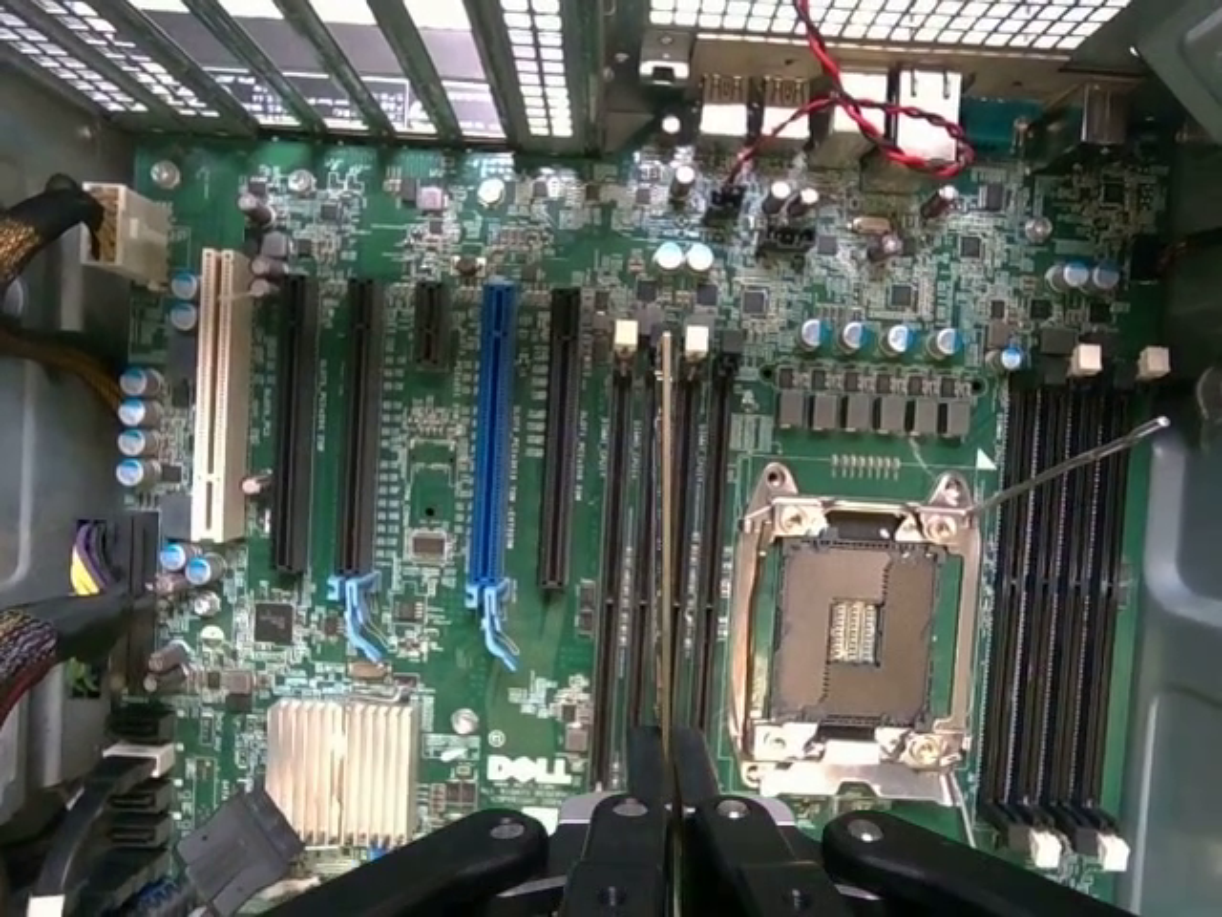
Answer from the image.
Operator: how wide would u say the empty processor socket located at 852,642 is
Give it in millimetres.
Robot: 48 mm
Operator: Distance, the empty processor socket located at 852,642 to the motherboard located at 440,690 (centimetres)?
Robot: 13.2 cm
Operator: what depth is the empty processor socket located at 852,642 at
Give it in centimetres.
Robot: 23.8 cm
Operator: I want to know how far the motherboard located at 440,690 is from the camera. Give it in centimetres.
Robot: 23.8 cm
